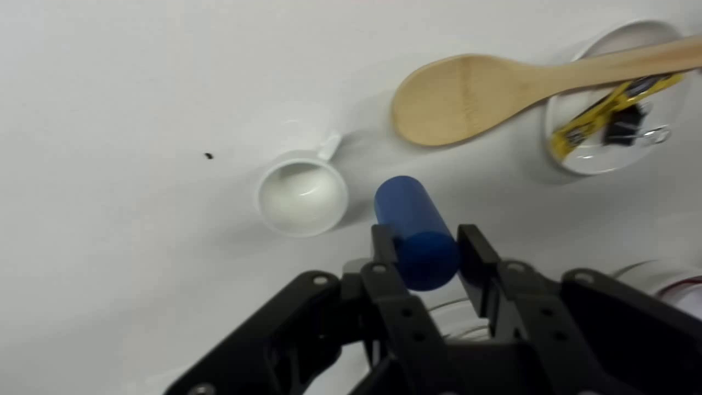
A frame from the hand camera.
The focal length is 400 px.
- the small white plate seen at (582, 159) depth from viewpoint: 32.3cm
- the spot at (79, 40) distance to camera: 25.0cm
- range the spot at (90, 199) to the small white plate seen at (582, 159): 38.1cm
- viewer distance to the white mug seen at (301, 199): 31.5cm
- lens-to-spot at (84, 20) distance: 24.6cm
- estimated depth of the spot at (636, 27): 28.1cm
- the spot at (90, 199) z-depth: 30.0cm
